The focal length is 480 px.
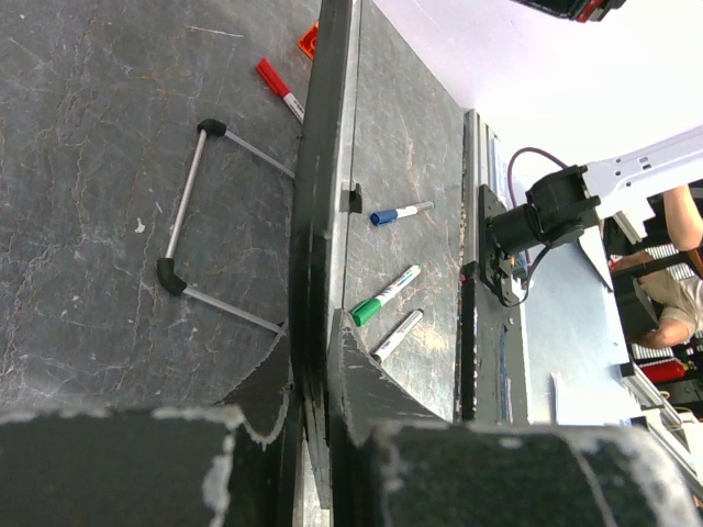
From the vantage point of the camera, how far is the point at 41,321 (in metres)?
0.236

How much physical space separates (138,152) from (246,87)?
0.149m

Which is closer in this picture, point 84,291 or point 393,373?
point 84,291

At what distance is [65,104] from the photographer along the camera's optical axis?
11.40 inches

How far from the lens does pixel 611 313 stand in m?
1.093

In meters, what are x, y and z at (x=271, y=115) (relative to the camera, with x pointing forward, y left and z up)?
(0.442, 0.075, 0.138)

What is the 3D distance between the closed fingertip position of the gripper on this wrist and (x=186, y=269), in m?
0.193

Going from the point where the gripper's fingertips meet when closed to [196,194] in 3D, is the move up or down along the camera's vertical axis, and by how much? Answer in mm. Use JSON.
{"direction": "up", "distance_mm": 69}

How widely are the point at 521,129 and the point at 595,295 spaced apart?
401 millimetres

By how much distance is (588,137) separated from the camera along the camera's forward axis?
92.4 centimetres

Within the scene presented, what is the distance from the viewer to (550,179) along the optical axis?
0.637 m

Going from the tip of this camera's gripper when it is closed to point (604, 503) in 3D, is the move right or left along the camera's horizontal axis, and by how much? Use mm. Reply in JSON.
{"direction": "right", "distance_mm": 28}

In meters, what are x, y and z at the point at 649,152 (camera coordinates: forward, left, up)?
(0.586, -0.354, 0.133)

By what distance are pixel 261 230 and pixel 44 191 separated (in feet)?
0.520

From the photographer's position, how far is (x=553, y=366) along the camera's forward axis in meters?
0.723

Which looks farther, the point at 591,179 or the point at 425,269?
the point at 591,179

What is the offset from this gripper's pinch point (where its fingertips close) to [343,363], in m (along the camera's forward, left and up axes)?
(-0.050, -0.009, -0.002)

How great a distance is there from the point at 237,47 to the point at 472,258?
383mm

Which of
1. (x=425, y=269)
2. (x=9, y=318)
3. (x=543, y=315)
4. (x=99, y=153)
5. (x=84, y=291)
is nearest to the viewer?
(x=9, y=318)

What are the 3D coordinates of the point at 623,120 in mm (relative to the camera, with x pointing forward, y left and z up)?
(887, -490, 259)

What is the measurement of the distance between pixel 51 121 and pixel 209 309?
0.496 ft

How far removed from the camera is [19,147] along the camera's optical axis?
25.9 centimetres

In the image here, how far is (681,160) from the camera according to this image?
565mm

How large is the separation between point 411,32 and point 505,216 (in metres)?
0.351

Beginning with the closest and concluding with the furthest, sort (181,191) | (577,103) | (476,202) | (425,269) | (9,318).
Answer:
1. (9,318)
2. (181,191)
3. (425,269)
4. (476,202)
5. (577,103)

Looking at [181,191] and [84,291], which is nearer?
[84,291]

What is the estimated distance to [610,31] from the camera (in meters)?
0.764
